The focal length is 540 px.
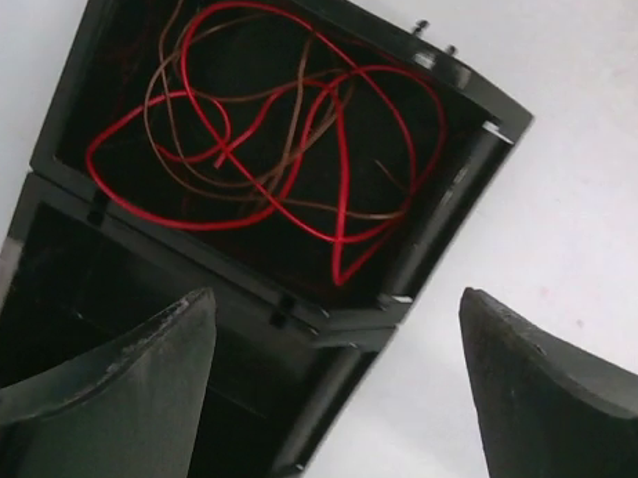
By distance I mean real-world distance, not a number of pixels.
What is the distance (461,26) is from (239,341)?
0.214 metres

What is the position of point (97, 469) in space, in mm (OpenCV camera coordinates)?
(-33, 34, 81)

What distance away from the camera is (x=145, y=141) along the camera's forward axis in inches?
11.46

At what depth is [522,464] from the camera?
0.098m

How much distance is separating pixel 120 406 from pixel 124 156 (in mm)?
203

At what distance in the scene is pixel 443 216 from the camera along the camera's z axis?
0.803 feet

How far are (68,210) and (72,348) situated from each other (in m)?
0.118

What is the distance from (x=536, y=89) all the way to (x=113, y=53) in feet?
0.644

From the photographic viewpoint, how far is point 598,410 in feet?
0.224

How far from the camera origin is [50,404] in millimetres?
74

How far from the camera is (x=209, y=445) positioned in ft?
0.981

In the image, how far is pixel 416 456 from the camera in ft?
1.090

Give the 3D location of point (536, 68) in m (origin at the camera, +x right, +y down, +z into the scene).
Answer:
(0.107, -0.084, 0.259)

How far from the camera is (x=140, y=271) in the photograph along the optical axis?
0.326 m

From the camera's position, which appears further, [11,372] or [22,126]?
[22,126]

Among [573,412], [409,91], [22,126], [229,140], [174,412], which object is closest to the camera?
[573,412]

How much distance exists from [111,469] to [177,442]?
0.033m

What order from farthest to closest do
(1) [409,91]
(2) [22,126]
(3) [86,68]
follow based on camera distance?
(2) [22,126] → (1) [409,91] → (3) [86,68]

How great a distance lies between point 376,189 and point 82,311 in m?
0.197

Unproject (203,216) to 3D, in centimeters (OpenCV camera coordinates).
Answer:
(-6.3, -1.3, 30.1)

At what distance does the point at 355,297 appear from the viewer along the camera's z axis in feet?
0.826

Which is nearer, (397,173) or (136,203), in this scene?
(136,203)

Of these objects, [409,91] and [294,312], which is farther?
[409,91]
